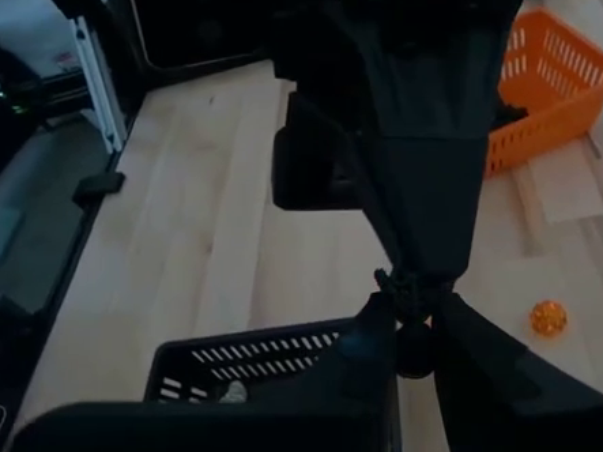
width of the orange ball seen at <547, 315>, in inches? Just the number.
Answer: 0.8
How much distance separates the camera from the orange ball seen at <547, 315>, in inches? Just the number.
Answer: 10.7
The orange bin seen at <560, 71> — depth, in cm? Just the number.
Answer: 37.2
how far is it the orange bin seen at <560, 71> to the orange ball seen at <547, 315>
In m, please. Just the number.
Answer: 0.218
